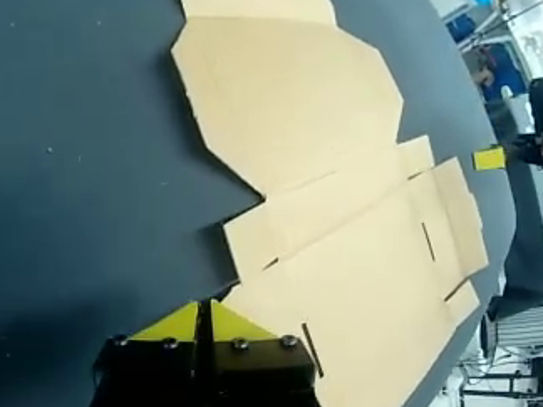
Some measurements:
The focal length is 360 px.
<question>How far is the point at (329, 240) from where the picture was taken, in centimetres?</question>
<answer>It's roughly 25.4 centimetres from the lens.</answer>
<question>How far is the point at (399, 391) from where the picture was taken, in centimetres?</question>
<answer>It's roughly 27.5 centimetres from the lens.</answer>
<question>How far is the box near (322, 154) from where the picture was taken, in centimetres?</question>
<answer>It's roughly 26.9 centimetres from the lens.</answer>
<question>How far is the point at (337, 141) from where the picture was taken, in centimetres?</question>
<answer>It's roughly 28.5 centimetres from the lens.</answer>
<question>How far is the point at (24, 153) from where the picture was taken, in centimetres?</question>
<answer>It's roughly 14.0 centimetres from the lens.</answer>
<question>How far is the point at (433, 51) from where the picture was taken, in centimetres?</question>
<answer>It's roughly 53.1 centimetres from the lens.</answer>
